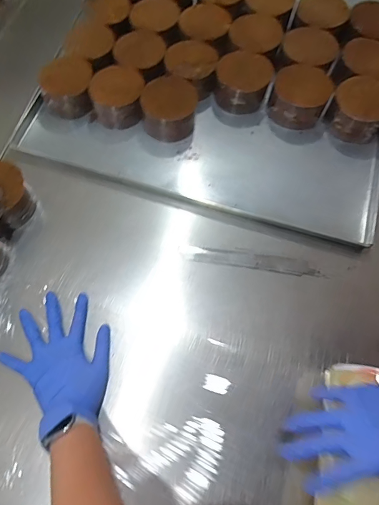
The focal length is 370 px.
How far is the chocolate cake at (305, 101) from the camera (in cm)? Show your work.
Edges: (270, 96), (332, 96)
Actual size ≈ 11.0 cm
Apparent size = 332 − 270 = 62 px
Depth = focal length × actual size / apparent size = 370 × 11.0 / 62 = 65.6 cm
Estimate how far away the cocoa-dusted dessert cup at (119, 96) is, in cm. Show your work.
Edges: (116, 64), (116, 129)
Actual size ≈ 11.8 cm
Apparent size = 129 − 64 = 65 px
Depth = focal length × actual size / apparent size = 370 × 11.8 / 65 = 67.2 cm
